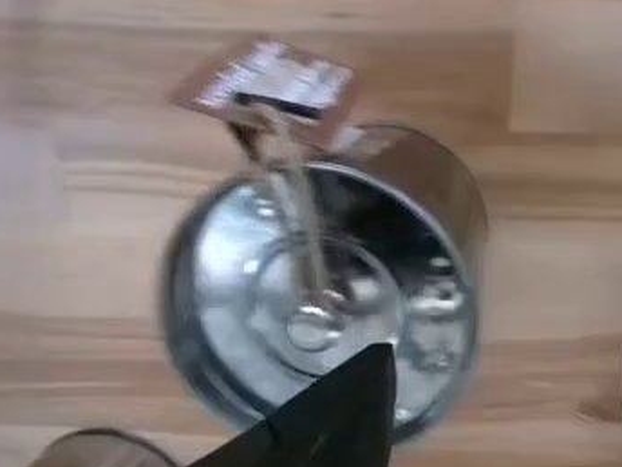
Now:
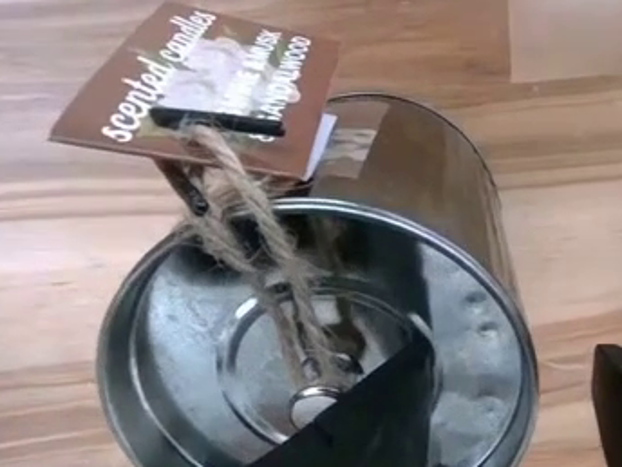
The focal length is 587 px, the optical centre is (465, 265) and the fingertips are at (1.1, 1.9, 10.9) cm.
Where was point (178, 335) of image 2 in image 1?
[219, 261]
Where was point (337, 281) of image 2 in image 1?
[341, 235]
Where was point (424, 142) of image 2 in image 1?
[430, 158]
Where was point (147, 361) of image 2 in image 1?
[190, 279]
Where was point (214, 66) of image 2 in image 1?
[279, 75]
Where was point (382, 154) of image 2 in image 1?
[393, 155]
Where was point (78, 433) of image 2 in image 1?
[105, 383]
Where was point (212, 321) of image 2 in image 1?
[246, 253]
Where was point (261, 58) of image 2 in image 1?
[313, 76]
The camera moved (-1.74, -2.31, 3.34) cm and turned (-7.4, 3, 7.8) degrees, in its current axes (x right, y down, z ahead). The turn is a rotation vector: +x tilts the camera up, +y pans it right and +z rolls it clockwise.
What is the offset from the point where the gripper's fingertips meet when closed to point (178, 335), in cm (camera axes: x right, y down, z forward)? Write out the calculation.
Same point in image 1: (219, 261)
Lens distortion: small
With the camera's turn undone = (219, 261) rotated by (7.4, -3, -7.8) degrees = (177, 221)
Shift in y = 221 - 335 = -114 px
Pixels from centre = 221 - 265 = -44 px
Depth = (focal length * move down - pixels from centre * move ahead) / shift = (587 * (-2.31) - (-44) * 3.34) / (-114) = (-1355.97 - (-146.96)) / (-114) = -1209.01 / (-114) = 10.6 cm
Right of the camera = (x - centre x) * depth / focal length = (178 - 465) * 10.6 / 587 = -5.2 cm
Down from the camera = (y - centre y) * depth / focal length = (335 - 265) * 10.6 / 587 = 1.3 cm
From the fingertips = (right, down, depth) - fingertips = (-5.2, 1.3, 10.6) - (1.1, 1.9, 10.9) = (-6.3, -0.6, -0.3) cm
Between the fingers? no
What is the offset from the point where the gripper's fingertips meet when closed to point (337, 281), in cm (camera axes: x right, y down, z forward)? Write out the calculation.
Same point in image 1: (341, 235)
Lens distortion: small
With the camera's turn undone = (341, 235) rotated by (7.4, -3, -7.8) degrees = (298, 177)
Shift in y = 177 - 281 = -104 px
Pixels from centre = 177 - 265 = -88 px
Depth = (focal length * move down - pixels from centre * move ahead) / shift = (587 * (-2.31) - (-88) * 3.34) / (-104) = (-1355.97 - (-293.92)) / (-104) = -1062.05 / (-104) = 10.2 cm
Right of the camera = (x - centre x) * depth / focal length = (337 - 465) * 10.2 / 587 = -2.2 cm
Down from the camera = (y - centre y) * depth / focal length = (281 - 265) * 10.2 / 587 = 0.3 cm
From the fingertips = (right, down, depth) - fingertips = (-2.2, 0.3, 10.2) - (1.1, 1.9, 10.9) = (-3.3, -1.6, -0.7) cm
Between the fingers? maybe
